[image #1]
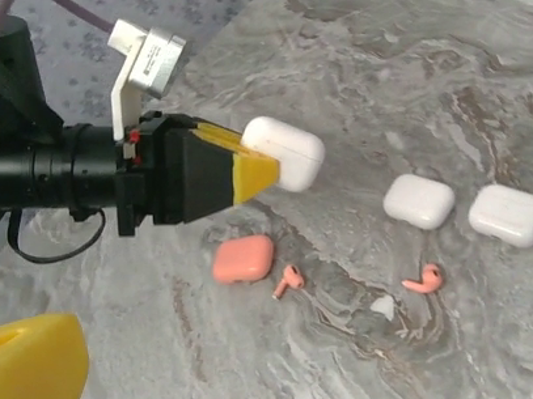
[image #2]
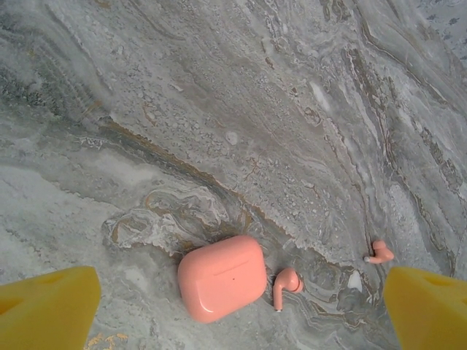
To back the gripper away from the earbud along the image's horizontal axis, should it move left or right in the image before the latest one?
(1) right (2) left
2
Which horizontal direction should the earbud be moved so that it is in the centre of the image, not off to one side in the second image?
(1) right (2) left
2
